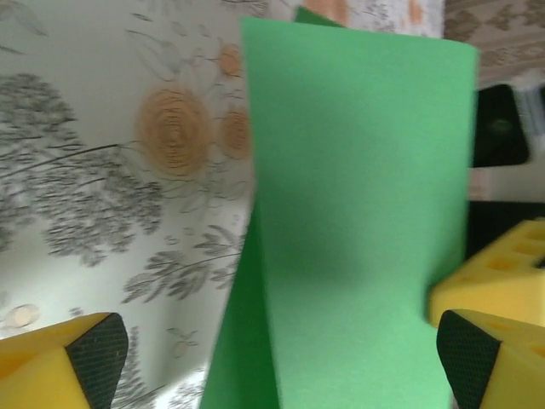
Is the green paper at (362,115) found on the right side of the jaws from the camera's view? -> yes
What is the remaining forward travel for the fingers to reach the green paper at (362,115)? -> about 31 mm
